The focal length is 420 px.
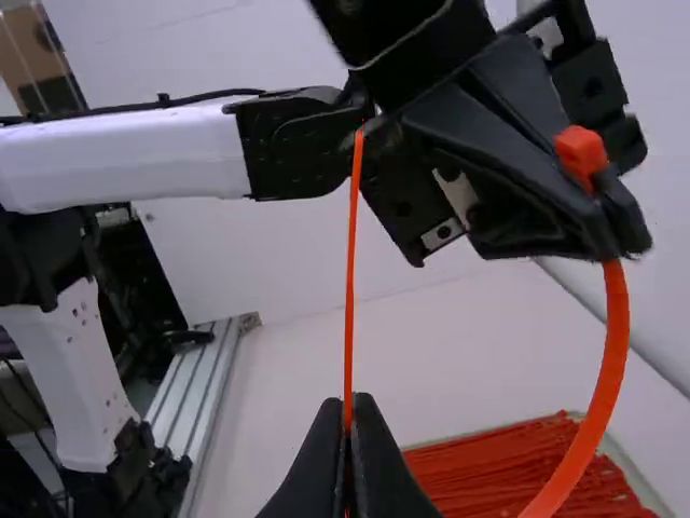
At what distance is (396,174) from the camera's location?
159mm

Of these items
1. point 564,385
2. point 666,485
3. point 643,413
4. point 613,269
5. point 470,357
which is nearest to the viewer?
point 613,269

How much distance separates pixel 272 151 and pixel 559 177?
0.17 meters

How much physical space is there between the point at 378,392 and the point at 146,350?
1.82 m

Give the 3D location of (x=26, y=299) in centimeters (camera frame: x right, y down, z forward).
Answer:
(-24.0, 2.7, 31.4)

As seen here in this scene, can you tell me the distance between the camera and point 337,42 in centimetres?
13.4

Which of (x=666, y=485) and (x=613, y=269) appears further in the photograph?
(x=666, y=485)

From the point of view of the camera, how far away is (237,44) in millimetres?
719

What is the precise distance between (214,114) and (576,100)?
0.18 meters

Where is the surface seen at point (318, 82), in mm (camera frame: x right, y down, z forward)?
(-50, -324, 754)

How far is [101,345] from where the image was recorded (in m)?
0.39

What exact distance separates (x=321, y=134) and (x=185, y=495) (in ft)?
1.76

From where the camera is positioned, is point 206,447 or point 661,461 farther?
point 206,447

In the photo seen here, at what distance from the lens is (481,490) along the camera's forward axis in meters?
0.49

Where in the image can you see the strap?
(610, 380)

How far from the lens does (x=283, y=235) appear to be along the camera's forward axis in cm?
86.7

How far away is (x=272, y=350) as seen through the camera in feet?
2.82

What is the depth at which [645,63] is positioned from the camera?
528 mm
